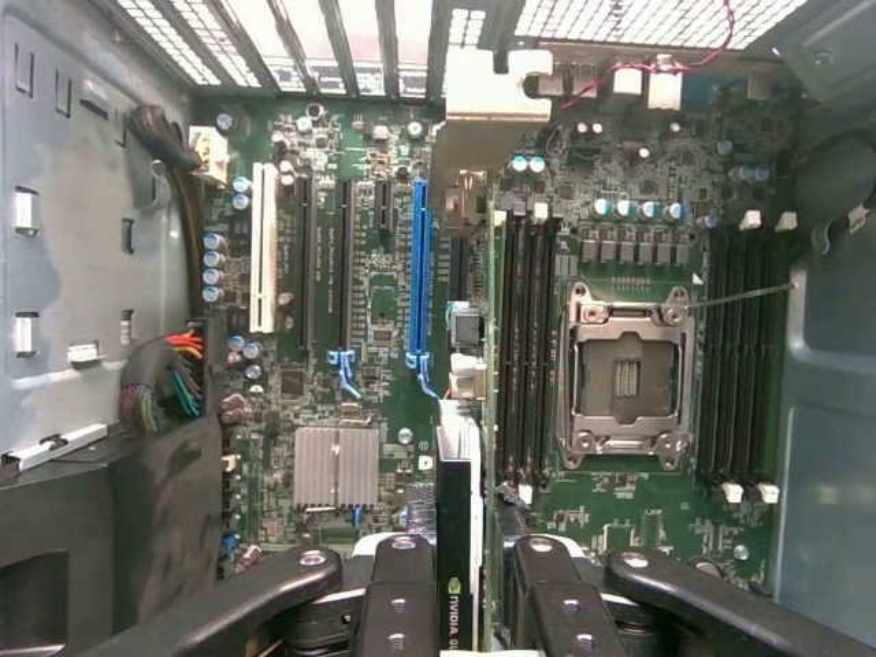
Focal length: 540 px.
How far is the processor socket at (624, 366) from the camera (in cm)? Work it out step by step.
Actual size ≈ 8.4 cm
Endpoints: (622, 455), (627, 303)
Apparent size = √((627 − 622)² + (455 − 303)²) = 152 px
Distance = focal length × actual size / apparent size = 540 × 8.4 / 152 = 29.8 cm
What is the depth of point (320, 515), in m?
0.294
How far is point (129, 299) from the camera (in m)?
0.229
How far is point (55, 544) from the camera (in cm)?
16.2
